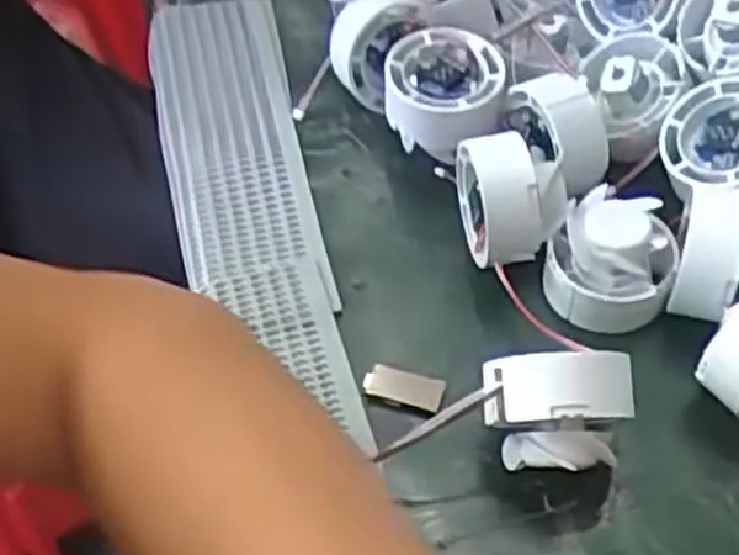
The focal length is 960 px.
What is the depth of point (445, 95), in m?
0.421
